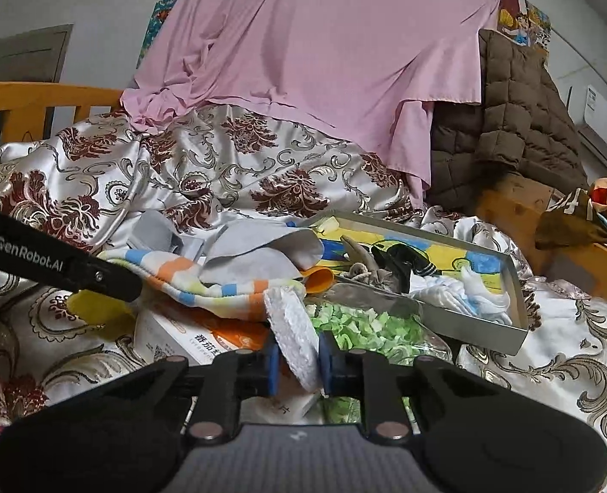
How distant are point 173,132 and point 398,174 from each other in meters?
0.613

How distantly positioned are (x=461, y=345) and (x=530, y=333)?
125 mm

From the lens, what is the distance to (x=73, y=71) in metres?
1.045

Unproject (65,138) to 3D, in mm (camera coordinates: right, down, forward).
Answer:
(-425, -201, 427)

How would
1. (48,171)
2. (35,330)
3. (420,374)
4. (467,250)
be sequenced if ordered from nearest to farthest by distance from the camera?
(420,374) < (35,330) < (48,171) < (467,250)

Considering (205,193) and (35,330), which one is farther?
(205,193)

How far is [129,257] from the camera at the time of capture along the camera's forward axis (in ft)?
0.549

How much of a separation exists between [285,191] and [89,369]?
0.535 meters

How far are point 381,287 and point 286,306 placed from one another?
23.9 centimetres

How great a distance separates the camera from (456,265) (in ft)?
1.590

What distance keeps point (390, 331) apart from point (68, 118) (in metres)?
1.610

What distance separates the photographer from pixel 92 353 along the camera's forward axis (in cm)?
16.9

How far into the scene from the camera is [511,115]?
2.120ft

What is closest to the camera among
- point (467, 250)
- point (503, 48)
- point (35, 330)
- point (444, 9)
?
point (35, 330)

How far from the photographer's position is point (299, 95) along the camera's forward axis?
3.373 ft

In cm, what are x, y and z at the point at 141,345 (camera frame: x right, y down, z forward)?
(-11.5, 6.9, 19.5)

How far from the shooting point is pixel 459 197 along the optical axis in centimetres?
81.1

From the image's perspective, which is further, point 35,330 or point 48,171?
point 48,171

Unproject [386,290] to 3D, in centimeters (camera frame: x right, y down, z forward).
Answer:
(9.4, 4.9, 34.6)

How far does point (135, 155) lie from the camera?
0.526m

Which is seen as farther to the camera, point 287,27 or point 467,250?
point 287,27

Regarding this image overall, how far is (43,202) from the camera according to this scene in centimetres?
26.4

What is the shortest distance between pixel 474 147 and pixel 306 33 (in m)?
0.721
